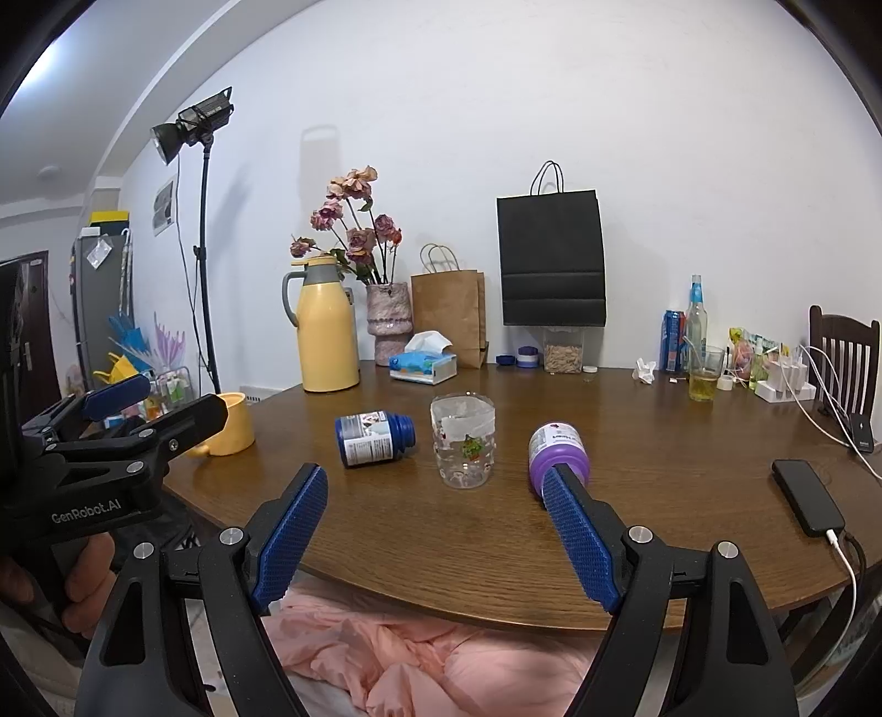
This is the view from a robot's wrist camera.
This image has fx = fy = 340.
From the camera's view, to reach the purple bottle, which way must the blue-capped jar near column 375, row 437 travel horizontally?
right
Is the cup supposed to come closer to the camera or go farther from the camera to get to the yellow thermos jug?
farther
To reach the yellow thermos jug in this image, which way should the blue-capped jar go vertically?
up
Would the blue-capped jar be too wide for fingers opened to 20 cm?
No
